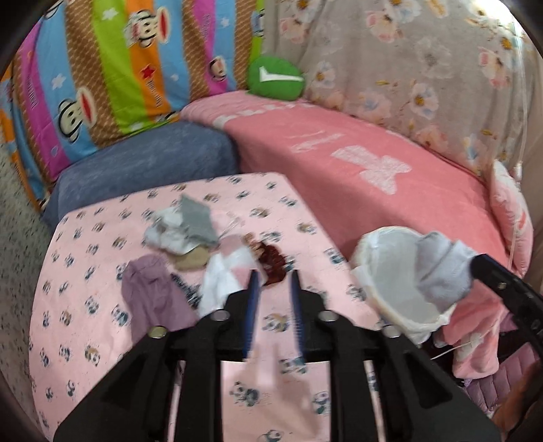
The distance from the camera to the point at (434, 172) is 61.4 centimeters.
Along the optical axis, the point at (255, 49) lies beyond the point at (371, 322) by 66.5 centimeters.
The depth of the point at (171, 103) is 80.1 centimeters.
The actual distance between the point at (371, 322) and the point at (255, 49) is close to 140.0 centimeters.
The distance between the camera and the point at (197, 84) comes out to 82.7 centimeters.
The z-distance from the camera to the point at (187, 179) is 67.9 centimeters.
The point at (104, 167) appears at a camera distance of 53.7 centimeters.
